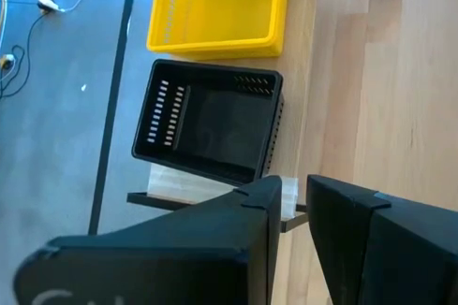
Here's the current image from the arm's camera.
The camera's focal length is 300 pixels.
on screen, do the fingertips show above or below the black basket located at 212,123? below
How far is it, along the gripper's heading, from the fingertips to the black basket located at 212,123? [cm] 26
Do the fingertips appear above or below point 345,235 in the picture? above
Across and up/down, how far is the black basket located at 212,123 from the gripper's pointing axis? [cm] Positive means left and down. [8, 5]
